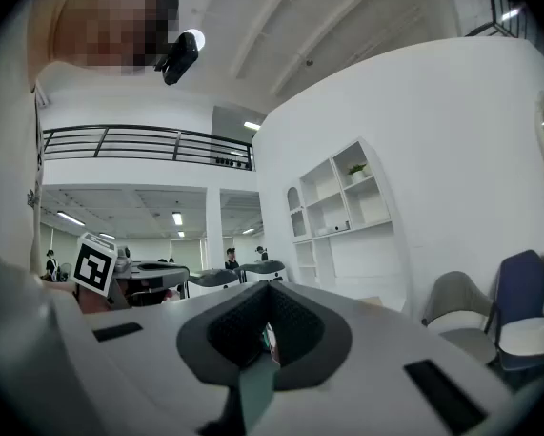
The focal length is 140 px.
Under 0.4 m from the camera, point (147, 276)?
yes
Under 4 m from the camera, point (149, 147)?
yes
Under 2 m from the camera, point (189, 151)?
no
